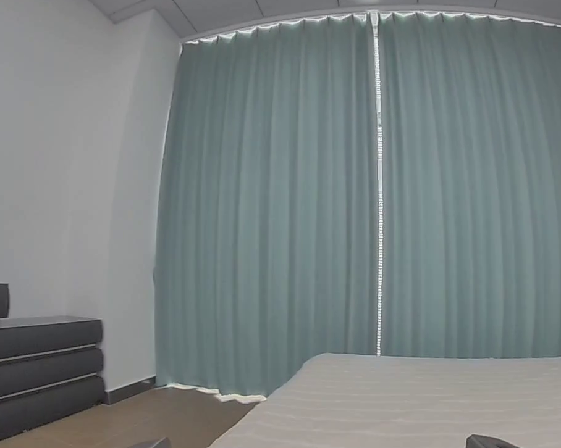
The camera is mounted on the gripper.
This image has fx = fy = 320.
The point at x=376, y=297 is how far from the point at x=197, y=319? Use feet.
4.0

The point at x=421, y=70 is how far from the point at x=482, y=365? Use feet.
6.4

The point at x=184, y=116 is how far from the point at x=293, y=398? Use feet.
7.7

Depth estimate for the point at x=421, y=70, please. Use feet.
6.8

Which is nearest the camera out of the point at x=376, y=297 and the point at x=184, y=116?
point at x=376, y=297

